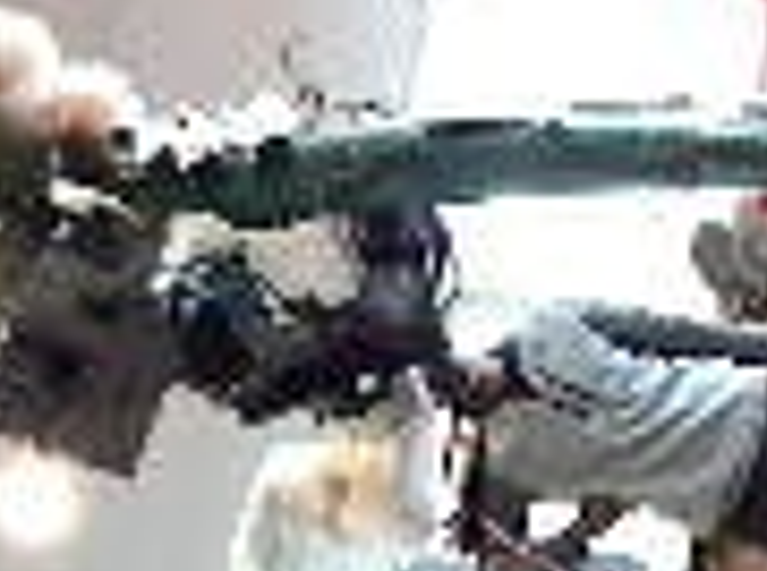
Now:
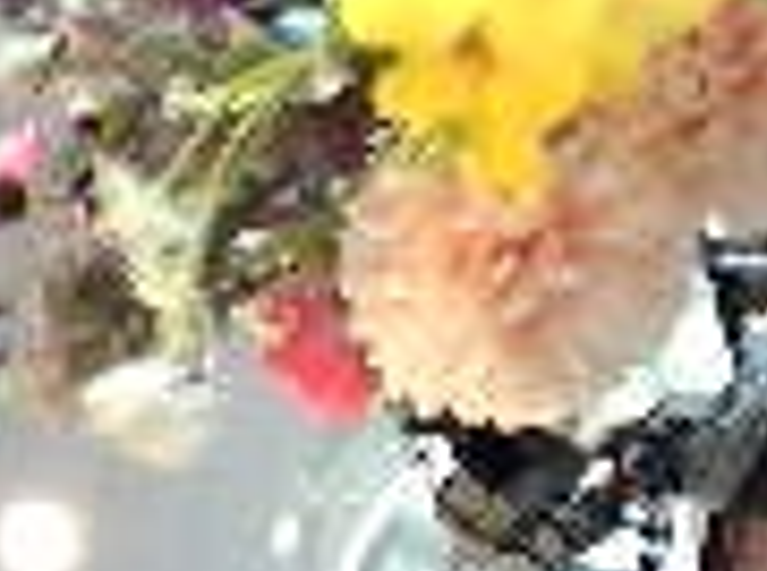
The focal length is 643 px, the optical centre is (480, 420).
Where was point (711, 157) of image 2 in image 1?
moved
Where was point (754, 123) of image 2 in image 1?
moved
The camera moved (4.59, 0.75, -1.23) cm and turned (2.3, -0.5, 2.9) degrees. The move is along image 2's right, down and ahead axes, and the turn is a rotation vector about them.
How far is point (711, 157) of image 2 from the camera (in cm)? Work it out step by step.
Same point in image 1: it moved, so can't triangulate
Estimated depth ≈ 12.7 cm
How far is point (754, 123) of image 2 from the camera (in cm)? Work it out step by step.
Same point in image 1: it moved, so can't triangulate
Estimated depth ≈ 12.4 cm
